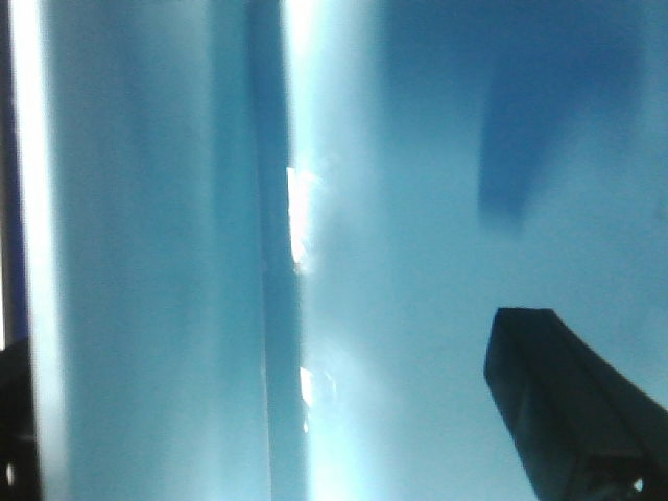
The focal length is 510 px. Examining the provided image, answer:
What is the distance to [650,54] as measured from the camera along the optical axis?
0.144m

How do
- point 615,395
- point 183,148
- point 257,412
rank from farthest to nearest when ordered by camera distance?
1. point 257,412
2. point 183,148
3. point 615,395

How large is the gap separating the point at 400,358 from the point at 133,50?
11.7cm

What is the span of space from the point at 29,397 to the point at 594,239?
0.490 feet

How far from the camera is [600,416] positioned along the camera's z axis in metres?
0.078

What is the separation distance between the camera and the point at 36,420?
8.8 cm

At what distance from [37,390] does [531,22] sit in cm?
15.4

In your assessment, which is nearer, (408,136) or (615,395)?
(615,395)

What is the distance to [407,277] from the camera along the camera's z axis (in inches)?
6.48

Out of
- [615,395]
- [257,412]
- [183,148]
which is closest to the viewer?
[615,395]

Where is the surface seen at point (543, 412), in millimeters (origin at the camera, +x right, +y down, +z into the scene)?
(37, 31, 85)

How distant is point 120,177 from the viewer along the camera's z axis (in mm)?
104

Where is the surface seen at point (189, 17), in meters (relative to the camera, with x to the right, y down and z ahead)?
(-0.033, -0.053, 0.131)

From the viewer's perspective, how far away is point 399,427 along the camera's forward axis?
16.6cm

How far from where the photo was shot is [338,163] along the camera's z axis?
16.3 centimetres

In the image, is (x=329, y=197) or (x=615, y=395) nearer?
(x=615, y=395)

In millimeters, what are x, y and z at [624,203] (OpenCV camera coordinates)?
(90, -7, 153)

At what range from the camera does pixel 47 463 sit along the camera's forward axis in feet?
0.272

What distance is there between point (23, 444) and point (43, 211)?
0.129 feet

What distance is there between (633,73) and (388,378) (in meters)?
0.115

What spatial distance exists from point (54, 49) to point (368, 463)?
0.150 meters

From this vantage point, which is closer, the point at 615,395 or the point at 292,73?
the point at 615,395

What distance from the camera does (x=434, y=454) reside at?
0.165m
